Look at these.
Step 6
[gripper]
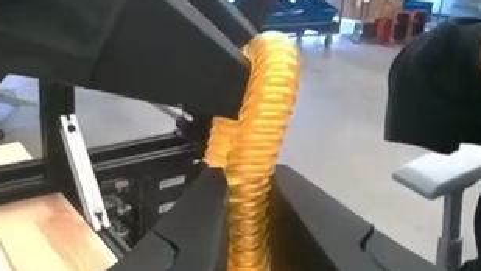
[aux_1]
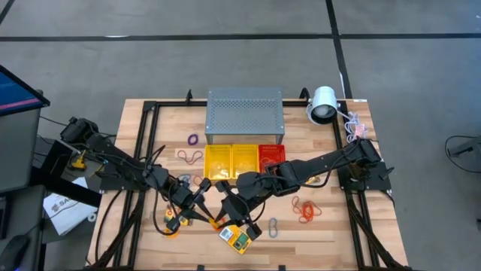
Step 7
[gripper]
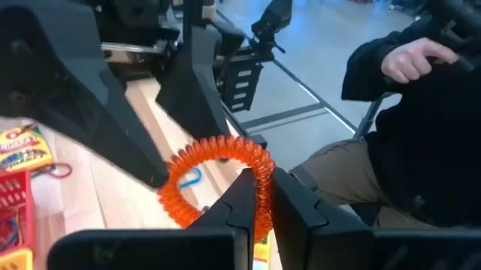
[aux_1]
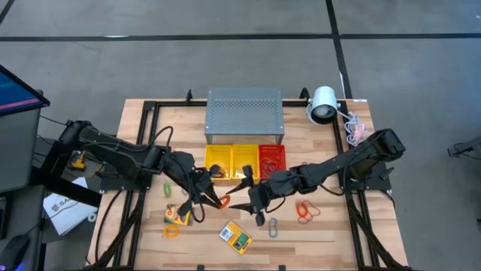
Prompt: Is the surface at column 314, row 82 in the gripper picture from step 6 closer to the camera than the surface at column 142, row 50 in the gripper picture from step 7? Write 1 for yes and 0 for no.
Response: 0

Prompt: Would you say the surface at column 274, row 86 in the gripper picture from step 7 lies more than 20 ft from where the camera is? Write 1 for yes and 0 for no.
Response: 0

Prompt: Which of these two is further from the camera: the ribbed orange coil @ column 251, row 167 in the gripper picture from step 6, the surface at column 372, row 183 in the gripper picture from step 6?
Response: the surface at column 372, row 183 in the gripper picture from step 6

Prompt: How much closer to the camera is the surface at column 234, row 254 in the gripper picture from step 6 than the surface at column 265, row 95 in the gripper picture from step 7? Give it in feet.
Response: 6.8 ft

